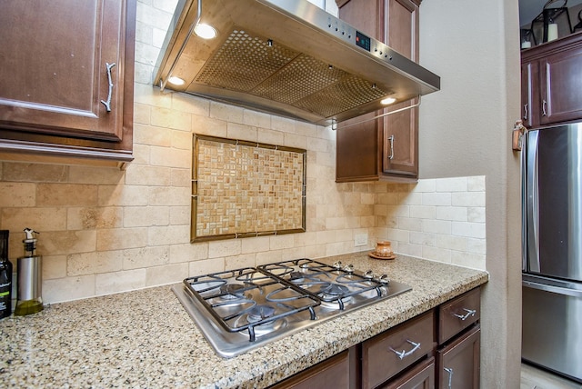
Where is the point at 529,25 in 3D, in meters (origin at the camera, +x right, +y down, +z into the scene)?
(2.30, -1.63, 2.55)

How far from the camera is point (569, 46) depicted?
2.04 m

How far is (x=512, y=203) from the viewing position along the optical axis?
1460 mm

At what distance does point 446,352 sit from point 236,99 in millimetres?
1525

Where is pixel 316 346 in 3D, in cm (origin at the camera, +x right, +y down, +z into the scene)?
(7, 40, 69)

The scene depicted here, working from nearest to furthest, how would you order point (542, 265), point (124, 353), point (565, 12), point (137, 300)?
point (124, 353) < point (137, 300) < point (542, 265) < point (565, 12)

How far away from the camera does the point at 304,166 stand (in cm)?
163

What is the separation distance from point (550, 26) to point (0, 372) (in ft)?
12.2

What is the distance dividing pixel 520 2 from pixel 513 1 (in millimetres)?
1265

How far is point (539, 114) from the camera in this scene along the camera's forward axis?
7.07ft

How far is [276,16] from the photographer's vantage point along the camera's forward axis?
0.76 meters

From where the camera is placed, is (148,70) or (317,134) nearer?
(148,70)

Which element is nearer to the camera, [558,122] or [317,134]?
[317,134]

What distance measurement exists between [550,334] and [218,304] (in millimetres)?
2593

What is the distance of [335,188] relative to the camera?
1.79 meters

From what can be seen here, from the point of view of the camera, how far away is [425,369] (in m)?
1.08

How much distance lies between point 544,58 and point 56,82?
3.16 metres

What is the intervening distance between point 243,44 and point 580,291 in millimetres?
2642

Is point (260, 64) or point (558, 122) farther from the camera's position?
point (558, 122)

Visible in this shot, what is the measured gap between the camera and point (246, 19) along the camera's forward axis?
764mm

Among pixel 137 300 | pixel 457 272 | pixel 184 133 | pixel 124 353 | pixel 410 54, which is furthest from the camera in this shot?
pixel 410 54

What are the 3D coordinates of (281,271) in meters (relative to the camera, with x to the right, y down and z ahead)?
(-0.05, 0.41, 1.39)

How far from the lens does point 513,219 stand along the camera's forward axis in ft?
4.83
